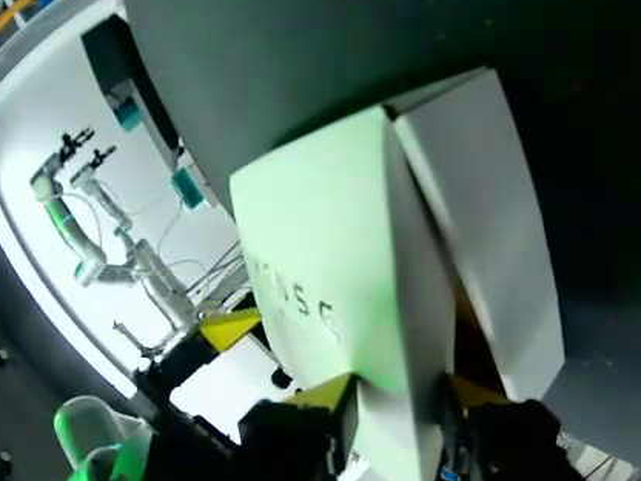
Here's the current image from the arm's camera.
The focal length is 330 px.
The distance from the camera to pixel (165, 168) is 2718 millimeters.
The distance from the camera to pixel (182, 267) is 2942 millimeters.
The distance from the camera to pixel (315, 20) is 115 millimeters.
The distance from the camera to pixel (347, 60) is 117 millimeters.
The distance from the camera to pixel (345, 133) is 81 millimeters.
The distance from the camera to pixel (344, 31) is 106 millimeters.
